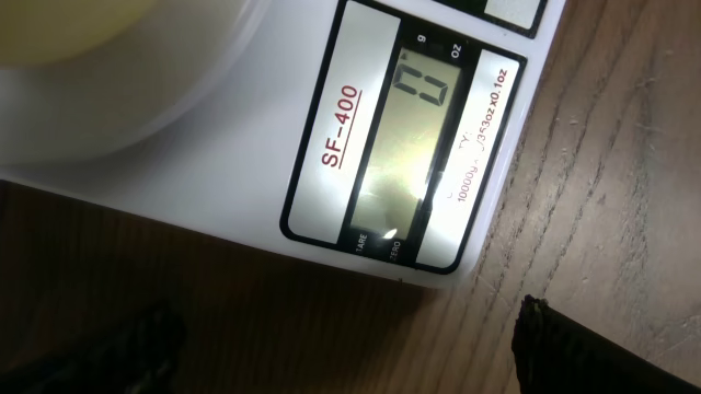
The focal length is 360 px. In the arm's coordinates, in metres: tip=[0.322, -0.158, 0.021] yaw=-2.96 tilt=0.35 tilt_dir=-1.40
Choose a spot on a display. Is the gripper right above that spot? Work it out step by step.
Display: pixel (421, 153)
Spot straight below the gripper: (350, 283)
Offset right in the image ≈ 0.020 m
Offset up in the image ≈ 0.045 m
Image right, in the arm's axes = (cos(yaw), sin(yaw)) = (cos(-2.96), sin(-2.96)) = (-0.984, -0.181)
Image up, in the arm's axes = (-sin(yaw), cos(yaw)) = (0.181, -0.984)
Move = offset right × image right + offset up × image up = 0.020 × (-0.984, -0.181) + 0.045 × (0.181, -0.984) = (-0.012, -0.048) m
New position = tip + move = (0.322, -0.158) + (-0.012, -0.048) = (0.310, -0.206) m
Distance to move = √((-0.012)² + (-0.048)²) = 0.049 m
Lined up (within 0.02 m)? 0.049 ≥ 0.02, so no
